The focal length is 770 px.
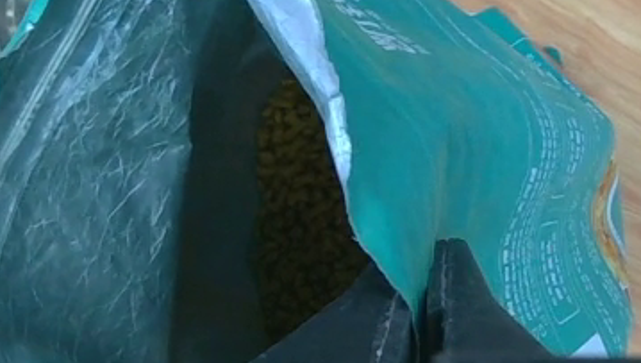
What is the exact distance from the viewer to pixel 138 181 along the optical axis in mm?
183

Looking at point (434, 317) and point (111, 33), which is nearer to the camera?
point (434, 317)

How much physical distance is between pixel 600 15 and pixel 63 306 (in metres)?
0.403

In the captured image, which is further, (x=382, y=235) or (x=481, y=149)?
(x=481, y=149)

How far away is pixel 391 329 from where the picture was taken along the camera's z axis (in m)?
0.098

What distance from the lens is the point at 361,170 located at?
113 mm

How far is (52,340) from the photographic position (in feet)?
0.579

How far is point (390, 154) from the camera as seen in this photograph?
120mm

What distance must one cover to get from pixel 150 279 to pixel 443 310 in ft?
0.335

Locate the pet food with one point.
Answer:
[300,213]

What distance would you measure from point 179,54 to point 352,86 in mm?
65

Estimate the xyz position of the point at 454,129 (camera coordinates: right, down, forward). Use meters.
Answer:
(0.027, -0.010, 0.149)

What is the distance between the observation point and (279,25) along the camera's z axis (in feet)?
0.412

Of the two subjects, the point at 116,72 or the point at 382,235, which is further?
the point at 116,72

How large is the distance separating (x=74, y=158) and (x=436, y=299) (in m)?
0.095

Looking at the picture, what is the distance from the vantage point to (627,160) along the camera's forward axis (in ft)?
1.535

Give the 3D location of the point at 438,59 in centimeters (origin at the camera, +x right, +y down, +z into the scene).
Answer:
(2.5, -2.6, 16.0)

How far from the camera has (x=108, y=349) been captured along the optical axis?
182 mm
